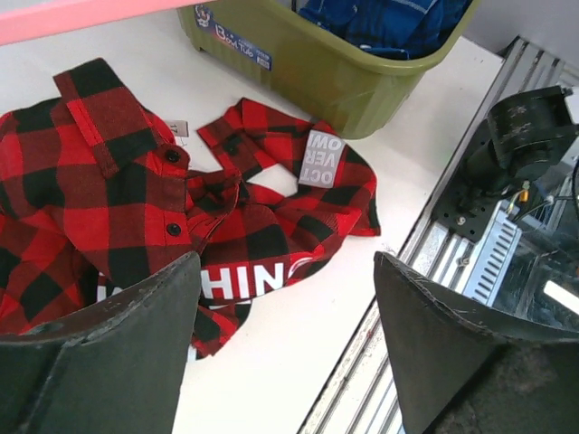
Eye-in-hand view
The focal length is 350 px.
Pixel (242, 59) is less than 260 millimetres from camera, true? No.
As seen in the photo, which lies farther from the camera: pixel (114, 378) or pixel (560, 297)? It would be pixel (560, 297).
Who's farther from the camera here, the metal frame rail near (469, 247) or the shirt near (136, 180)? The metal frame rail sits farther back.
